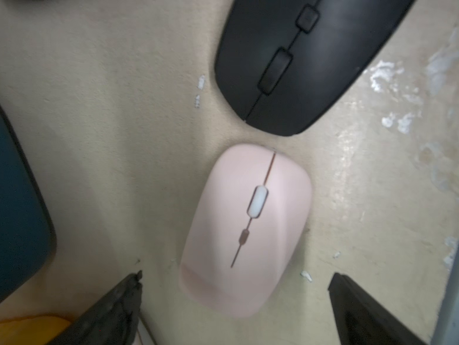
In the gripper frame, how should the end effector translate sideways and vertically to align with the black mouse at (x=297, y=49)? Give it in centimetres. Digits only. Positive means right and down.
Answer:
[+2.1, -9.3]
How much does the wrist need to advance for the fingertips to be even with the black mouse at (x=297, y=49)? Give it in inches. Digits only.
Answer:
1.0
